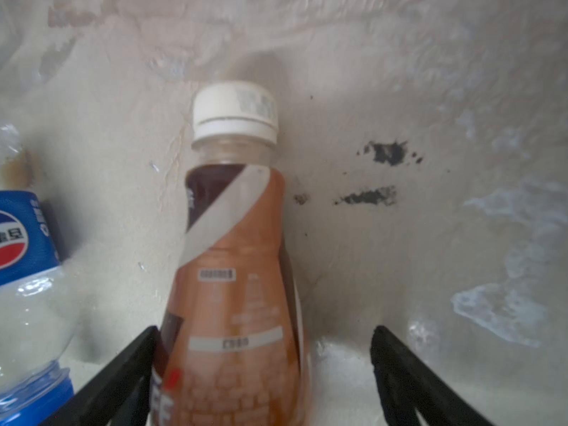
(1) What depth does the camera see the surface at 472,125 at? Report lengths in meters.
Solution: 0.094 meters
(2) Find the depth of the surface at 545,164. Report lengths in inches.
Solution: 3.6 inches
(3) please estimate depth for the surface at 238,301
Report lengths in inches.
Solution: 2.8 inches
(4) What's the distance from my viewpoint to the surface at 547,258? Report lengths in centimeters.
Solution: 9.5 centimeters
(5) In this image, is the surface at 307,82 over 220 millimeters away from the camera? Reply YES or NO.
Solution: NO
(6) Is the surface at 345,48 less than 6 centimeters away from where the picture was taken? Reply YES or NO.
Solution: NO
